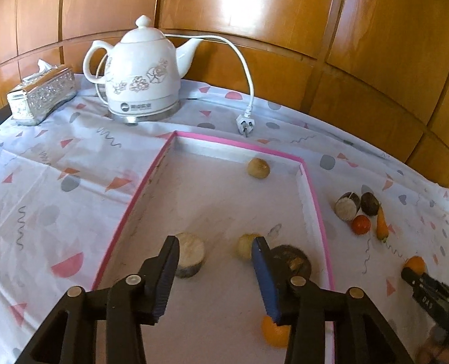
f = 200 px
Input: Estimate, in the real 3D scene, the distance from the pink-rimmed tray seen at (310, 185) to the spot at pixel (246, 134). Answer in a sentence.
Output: The real-world distance between the pink-rimmed tray seen at (310, 185) and the spot at pixel (246, 134) is approximately 6.3 inches.
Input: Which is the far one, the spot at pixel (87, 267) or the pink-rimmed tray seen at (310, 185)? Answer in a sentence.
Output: Of the spot at pixel (87, 267) and the pink-rimmed tray seen at (310, 185), the one farther from the camera is the pink-rimmed tray seen at (310, 185).
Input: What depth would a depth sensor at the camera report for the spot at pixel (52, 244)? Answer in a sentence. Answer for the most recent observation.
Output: The spot at pixel (52, 244) sits 5.8 inches from the camera.
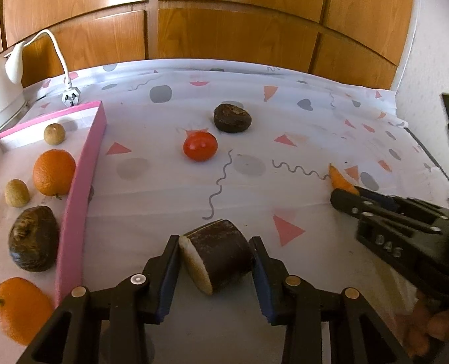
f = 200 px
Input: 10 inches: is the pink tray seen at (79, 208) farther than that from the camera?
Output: No
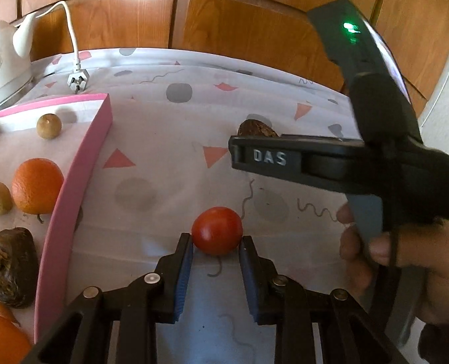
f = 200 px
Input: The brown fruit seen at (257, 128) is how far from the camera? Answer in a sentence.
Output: The estimated depth of the brown fruit seen at (257, 128) from the camera is 7.5 inches.
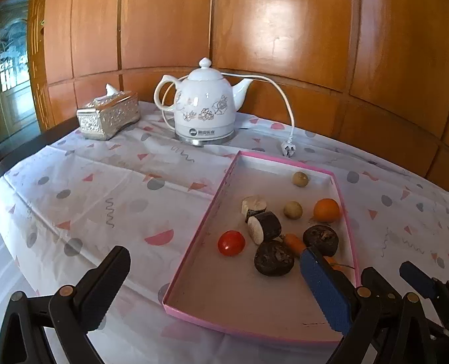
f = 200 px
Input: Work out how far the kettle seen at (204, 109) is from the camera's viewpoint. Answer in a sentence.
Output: The distance from the camera to the kettle seen at (204, 109) is 16.3 inches.
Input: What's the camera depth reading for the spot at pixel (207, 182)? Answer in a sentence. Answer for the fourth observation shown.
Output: The estimated depth of the spot at pixel (207, 182) from the camera is 13.4 inches.
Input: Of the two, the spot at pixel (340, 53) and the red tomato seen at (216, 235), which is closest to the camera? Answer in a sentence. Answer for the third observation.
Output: Between the spot at pixel (340, 53) and the red tomato seen at (216, 235), the one more in the foreground is the spot at pixel (340, 53).
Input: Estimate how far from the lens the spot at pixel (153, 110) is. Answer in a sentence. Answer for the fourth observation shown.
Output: The spot at pixel (153, 110) sits 25.4 inches from the camera.
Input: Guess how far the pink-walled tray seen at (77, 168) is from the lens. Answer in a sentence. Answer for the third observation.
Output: The camera is separated from the pink-walled tray seen at (77, 168) by 4.0 inches.
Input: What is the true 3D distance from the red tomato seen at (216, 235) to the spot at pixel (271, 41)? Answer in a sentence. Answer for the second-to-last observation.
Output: The estimated distance from the spot at pixel (271, 41) to the red tomato seen at (216, 235) is 14.8 inches.
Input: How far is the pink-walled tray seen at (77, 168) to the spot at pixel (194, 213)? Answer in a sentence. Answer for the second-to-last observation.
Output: Between the pink-walled tray seen at (77, 168) and the spot at pixel (194, 213), the distance is 3.3 inches.
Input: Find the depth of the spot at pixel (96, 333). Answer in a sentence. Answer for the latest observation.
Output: The distance from the camera to the spot at pixel (96, 333) is 5.1 inches.
